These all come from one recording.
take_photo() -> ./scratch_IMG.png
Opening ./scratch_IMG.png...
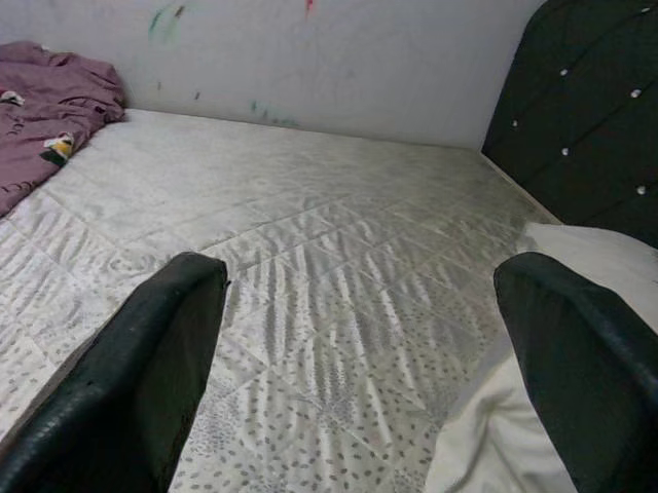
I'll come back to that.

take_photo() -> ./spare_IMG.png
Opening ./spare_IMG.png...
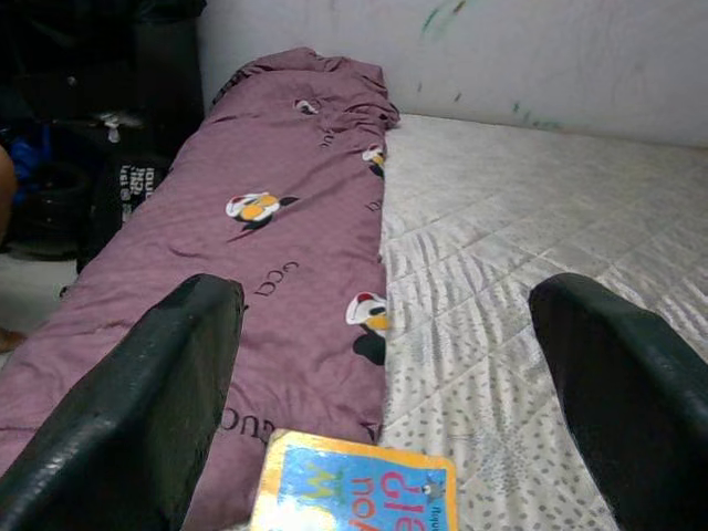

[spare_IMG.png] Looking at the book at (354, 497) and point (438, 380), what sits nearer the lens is the book at (354, 497).
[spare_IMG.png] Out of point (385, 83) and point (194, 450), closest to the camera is point (194, 450).
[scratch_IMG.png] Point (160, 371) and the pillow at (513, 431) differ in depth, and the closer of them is point (160, 371).
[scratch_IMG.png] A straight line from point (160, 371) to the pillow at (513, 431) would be 472 millimetres long.
